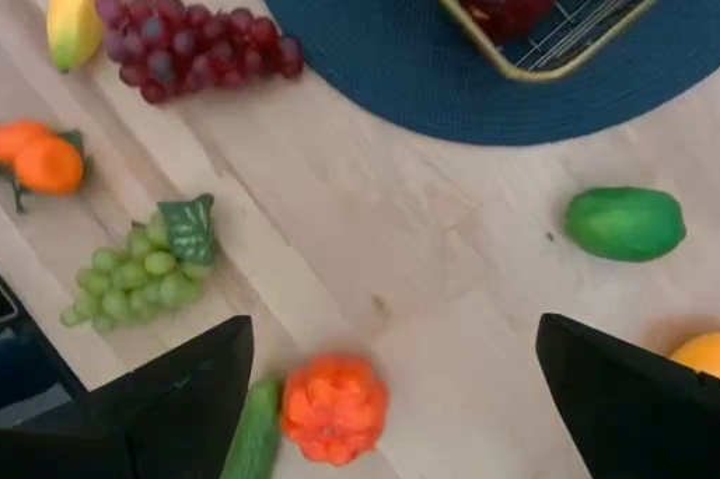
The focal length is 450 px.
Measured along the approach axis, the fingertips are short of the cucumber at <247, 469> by 168 millimetres.
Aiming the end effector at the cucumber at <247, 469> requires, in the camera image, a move down.
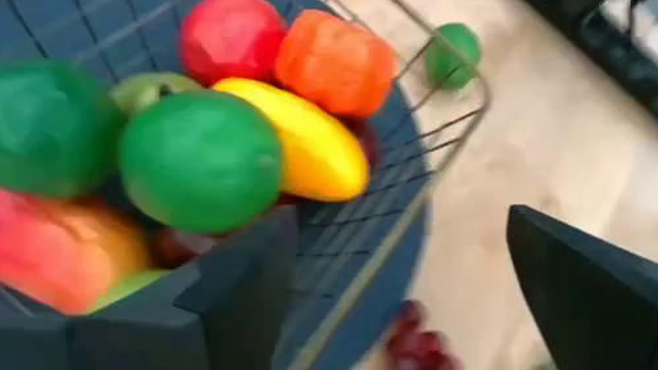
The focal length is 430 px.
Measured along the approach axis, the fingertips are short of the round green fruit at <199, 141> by 68 millimetres.
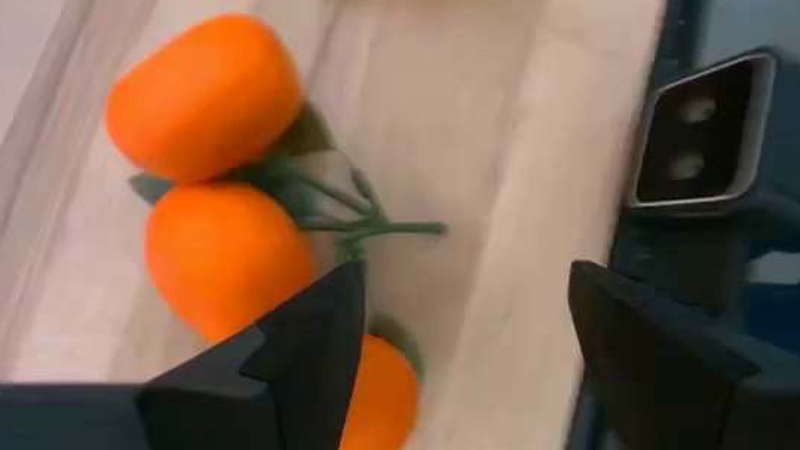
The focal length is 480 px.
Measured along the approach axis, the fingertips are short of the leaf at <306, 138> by 48 millimetres.
